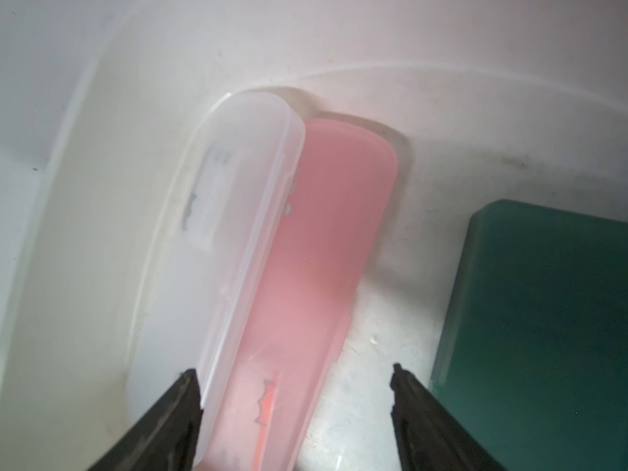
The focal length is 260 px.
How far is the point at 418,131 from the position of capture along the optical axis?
155 millimetres

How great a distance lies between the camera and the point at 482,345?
12.6 cm

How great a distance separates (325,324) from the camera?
158mm

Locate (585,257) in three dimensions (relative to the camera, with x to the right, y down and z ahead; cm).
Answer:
(11.2, 0.9, 12.2)

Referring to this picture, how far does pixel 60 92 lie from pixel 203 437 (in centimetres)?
29.4

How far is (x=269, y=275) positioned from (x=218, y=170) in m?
0.073

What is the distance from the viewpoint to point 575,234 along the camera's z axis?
0.123 m

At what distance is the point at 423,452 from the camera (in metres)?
0.081

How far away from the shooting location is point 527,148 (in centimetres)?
14.7

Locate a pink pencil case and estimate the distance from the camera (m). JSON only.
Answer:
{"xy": [323, 252], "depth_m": 0.159}

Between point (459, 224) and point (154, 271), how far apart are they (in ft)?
0.654

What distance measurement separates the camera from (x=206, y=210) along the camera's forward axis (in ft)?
0.564

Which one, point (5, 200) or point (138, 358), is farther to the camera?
point (5, 200)

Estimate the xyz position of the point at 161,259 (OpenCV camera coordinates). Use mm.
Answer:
(-111, 16, 182)

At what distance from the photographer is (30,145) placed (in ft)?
0.723

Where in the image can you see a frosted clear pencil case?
(222,229)

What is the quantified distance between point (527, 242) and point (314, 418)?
0.139 meters

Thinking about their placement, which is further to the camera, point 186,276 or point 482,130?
point 186,276

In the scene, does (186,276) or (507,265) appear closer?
(507,265)
